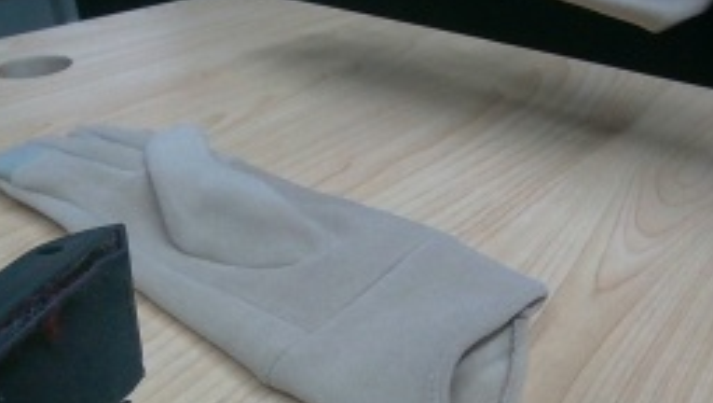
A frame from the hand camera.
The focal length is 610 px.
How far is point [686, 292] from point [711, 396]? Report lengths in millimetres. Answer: about 48 millimetres
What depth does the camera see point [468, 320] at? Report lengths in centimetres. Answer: about 19.5 centimetres
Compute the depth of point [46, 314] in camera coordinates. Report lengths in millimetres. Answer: about 71 millimetres
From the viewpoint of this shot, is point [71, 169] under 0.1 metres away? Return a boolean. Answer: false
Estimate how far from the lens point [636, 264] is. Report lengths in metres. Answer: about 0.219 metres
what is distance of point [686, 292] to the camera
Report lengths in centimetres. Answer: about 20.5 centimetres
